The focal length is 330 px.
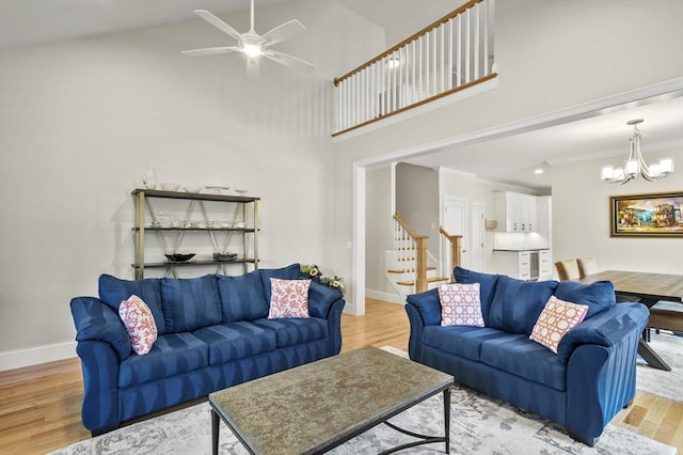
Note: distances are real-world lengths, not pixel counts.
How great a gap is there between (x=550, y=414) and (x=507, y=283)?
1156mm

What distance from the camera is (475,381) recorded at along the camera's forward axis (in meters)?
2.68

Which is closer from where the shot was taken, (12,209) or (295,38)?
(12,209)

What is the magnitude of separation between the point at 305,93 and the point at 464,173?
417cm

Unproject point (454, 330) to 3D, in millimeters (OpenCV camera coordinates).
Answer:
(988, 903, 2938)

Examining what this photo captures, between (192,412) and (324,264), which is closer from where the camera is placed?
(192,412)

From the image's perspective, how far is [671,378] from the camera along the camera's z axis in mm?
2959

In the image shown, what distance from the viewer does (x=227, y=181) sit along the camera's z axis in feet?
15.7

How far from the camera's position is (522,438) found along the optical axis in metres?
2.13

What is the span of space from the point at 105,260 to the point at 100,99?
184 centimetres

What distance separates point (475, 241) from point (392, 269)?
9.66 ft

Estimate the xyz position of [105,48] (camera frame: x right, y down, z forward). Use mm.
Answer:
(-2727, -2062, 3863)

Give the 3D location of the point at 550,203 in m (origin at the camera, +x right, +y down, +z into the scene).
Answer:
(6.39, -0.74, 10.25)

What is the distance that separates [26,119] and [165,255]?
6.41 feet

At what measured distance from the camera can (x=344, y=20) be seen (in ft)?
20.2

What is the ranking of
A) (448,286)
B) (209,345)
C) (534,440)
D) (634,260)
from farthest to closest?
1. (634,260)
2. (448,286)
3. (209,345)
4. (534,440)

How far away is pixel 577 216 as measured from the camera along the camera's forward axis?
251 inches

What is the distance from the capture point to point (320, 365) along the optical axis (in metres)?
2.18

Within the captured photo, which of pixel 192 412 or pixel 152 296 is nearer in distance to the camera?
pixel 192 412

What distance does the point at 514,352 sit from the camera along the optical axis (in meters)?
2.43

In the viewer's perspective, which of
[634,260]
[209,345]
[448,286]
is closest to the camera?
[209,345]

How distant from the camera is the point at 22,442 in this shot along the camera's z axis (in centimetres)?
214

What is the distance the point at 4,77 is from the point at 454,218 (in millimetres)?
7447
